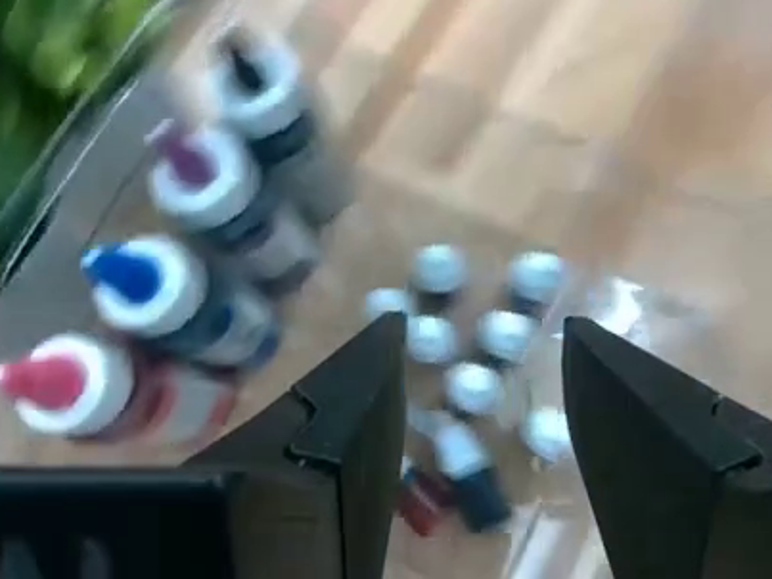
The gripper lines up with the small white-capped bottle at x=198, y=319 by moving to the left.
direction to move the small white-capped bottle at x=198, y=319 to reach the white cap at x=504, y=328, left or right: right
